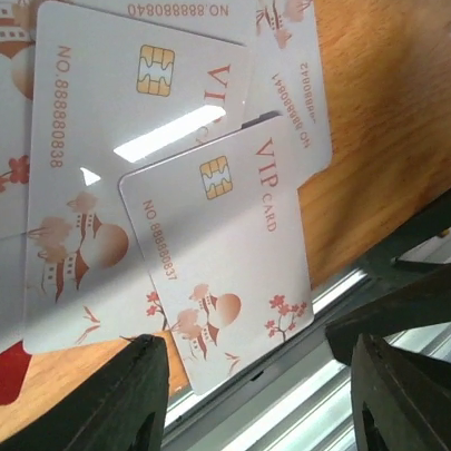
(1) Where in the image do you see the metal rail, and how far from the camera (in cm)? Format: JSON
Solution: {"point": [239, 425], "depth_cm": 16.8}
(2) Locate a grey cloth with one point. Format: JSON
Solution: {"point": null}
